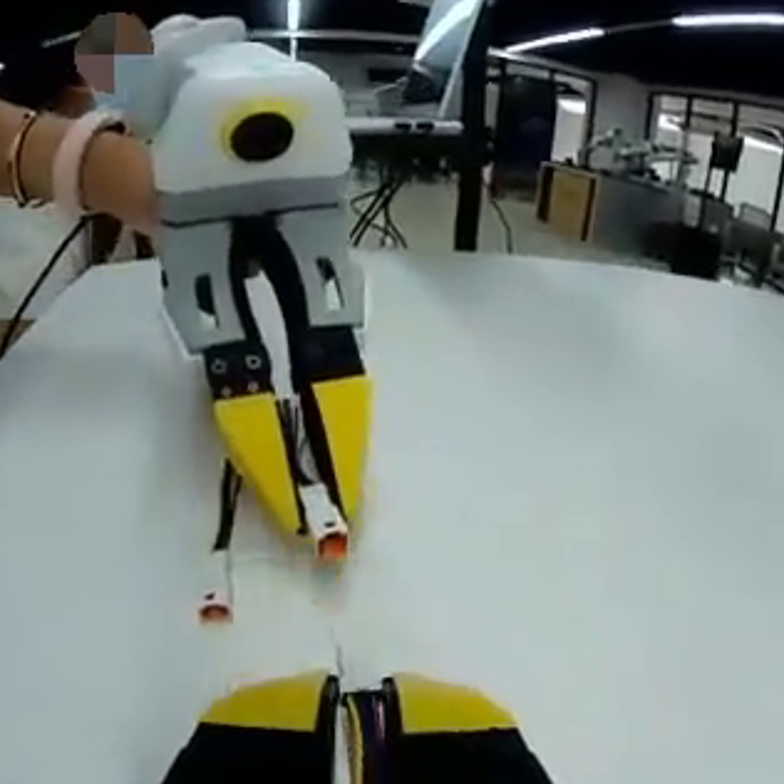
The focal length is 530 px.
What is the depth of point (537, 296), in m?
0.46
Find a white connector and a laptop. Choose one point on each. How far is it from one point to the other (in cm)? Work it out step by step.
White connector: at (326, 527), depth ≈ 16.5 cm
Laptop: at (425, 110), depth ≈ 53.7 cm
Difference across the image ≈ 44.5 cm
Depth difference = 53.7 - 16.5 = 37.2 cm
Total distance = sqrt(difference across the image^2 + depth difference^2) = sqrt(44.5^2 + 37.2^2) = 58.0 cm
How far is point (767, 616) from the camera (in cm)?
15.6
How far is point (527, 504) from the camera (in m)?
0.22
